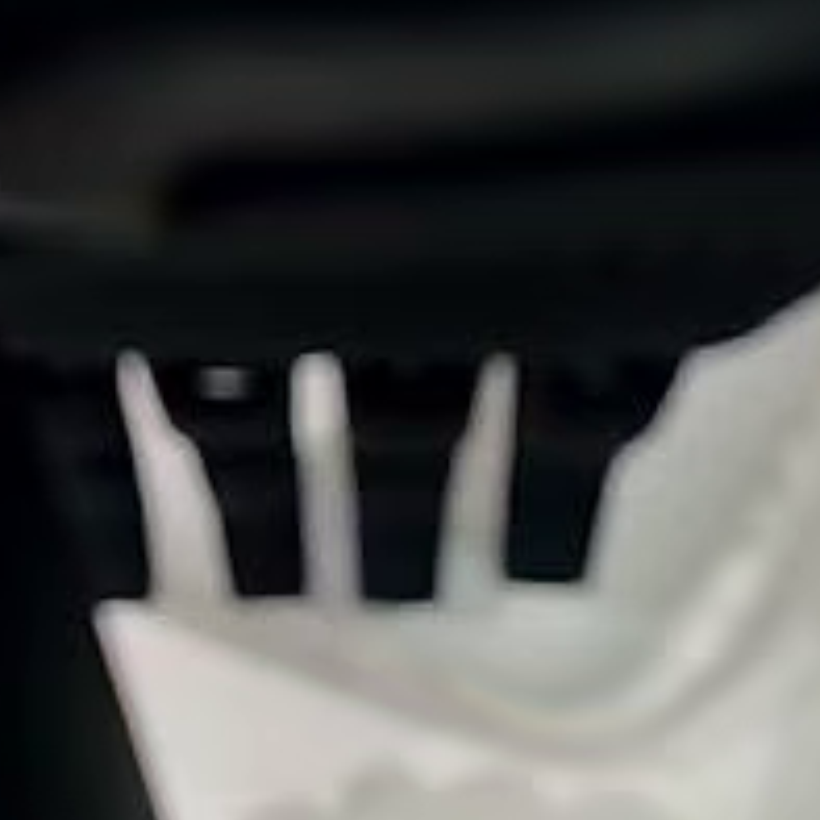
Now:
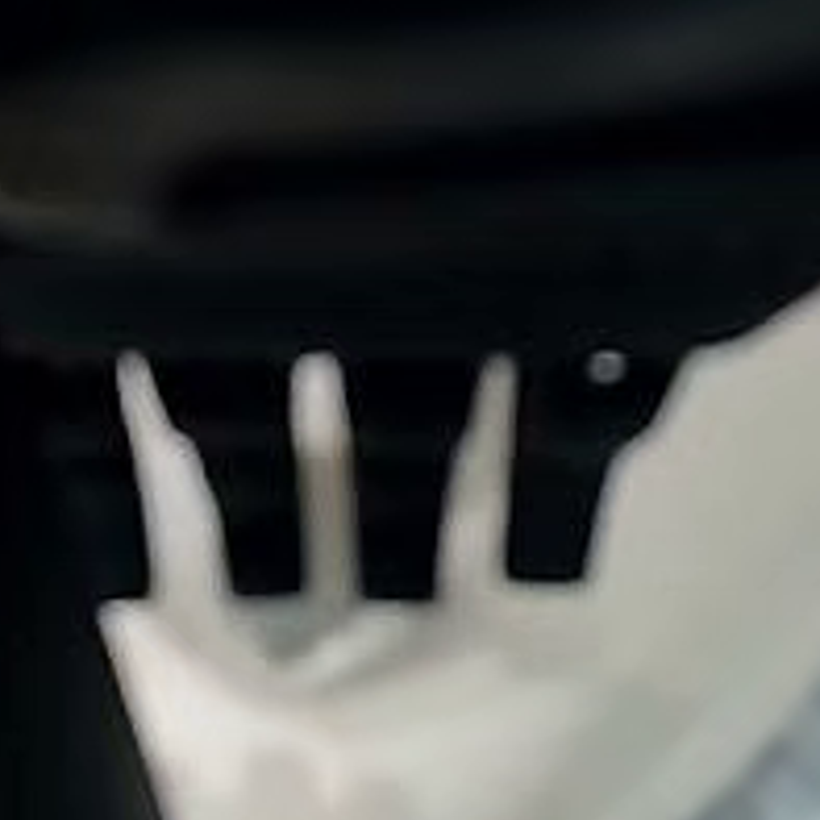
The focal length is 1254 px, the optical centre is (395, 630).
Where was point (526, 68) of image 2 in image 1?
on the gripper
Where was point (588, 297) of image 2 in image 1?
on the gripper
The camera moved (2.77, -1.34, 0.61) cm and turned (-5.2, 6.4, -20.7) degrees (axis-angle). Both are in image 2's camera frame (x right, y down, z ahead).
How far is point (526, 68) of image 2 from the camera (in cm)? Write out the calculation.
Same point in image 1: it moves with the camera, so can't triangulate
Depth by eye ≈ 5.4 cm
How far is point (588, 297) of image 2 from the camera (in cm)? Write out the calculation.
Same point in image 1: it moves with the camera, so can't triangulate
Depth by eye ≈ 7.2 cm
